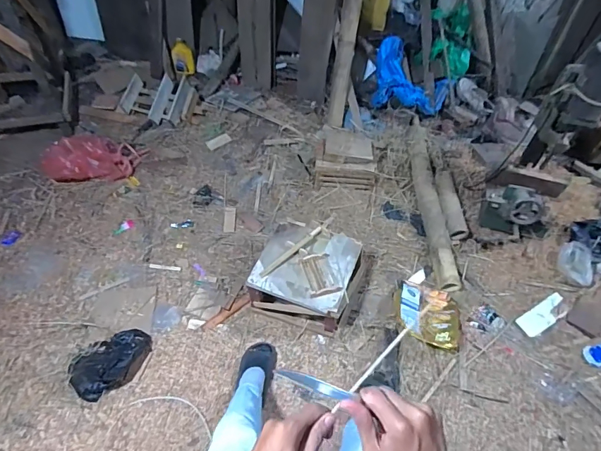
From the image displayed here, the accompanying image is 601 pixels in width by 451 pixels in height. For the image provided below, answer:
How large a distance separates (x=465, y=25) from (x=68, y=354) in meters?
2.113

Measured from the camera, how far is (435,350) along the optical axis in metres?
1.290

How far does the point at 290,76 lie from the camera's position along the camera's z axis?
2.069 m

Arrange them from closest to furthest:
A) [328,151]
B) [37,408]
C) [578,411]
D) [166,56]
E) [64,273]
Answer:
[37,408]
[578,411]
[64,273]
[328,151]
[166,56]

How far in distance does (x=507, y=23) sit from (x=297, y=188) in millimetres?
1312

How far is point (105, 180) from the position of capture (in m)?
1.622

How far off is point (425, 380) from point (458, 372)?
4.43 inches

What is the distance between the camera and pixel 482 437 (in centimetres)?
114.3

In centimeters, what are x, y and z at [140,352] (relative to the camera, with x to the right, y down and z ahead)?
(-48.3, 38.5, 119.3)

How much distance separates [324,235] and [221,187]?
583mm

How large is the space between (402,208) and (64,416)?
1.332 metres

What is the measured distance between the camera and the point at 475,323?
4.455 feet

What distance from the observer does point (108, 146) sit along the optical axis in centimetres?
172.3

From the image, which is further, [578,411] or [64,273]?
[64,273]

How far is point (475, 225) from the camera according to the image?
1561 millimetres

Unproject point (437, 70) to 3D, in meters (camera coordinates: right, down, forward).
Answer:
(0.666, -0.755, 1.917)

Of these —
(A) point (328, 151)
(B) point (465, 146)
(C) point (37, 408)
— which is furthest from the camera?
(B) point (465, 146)

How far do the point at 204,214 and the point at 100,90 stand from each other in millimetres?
1121

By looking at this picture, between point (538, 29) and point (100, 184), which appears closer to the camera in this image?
point (100, 184)

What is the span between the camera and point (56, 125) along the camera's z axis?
178.4 centimetres

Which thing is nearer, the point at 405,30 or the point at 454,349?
the point at 454,349

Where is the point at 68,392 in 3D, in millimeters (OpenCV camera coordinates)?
(-645, 464, 1099)

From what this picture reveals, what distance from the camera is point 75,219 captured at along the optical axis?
1.494 metres
